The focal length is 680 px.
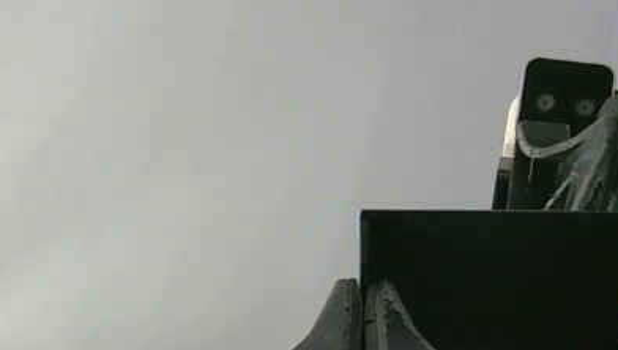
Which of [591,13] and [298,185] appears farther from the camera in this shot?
[298,185]

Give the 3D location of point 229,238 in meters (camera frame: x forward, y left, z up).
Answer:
(0.728, 0.082, -0.068)

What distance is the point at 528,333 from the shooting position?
162 mm

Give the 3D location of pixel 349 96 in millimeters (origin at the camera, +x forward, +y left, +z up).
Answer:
(686, -42, 77)

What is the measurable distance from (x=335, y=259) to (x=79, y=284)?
288mm

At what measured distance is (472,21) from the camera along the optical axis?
65.3cm

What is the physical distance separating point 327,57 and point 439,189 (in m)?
0.17

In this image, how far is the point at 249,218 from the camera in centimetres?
72.1

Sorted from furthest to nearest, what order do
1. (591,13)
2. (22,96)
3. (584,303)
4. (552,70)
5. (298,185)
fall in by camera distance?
(22,96) > (298,185) > (591,13) > (552,70) > (584,303)

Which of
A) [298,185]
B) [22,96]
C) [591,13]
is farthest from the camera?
[22,96]

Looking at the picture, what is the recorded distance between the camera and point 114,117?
2.423 ft

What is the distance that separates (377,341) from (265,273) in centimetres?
62.8

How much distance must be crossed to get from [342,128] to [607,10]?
0.908ft

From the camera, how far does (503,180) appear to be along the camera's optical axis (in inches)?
11.23

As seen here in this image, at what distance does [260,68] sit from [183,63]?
8.1cm

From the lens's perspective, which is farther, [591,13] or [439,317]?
[591,13]

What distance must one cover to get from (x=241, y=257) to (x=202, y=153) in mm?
116

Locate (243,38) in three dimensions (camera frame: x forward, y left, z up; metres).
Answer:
(0.701, 0.063, 0.136)

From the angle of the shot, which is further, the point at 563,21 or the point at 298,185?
the point at 298,185

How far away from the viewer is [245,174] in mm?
717

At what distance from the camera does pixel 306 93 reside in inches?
27.32

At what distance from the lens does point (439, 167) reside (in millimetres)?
675

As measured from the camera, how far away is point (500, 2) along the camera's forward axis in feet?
2.12
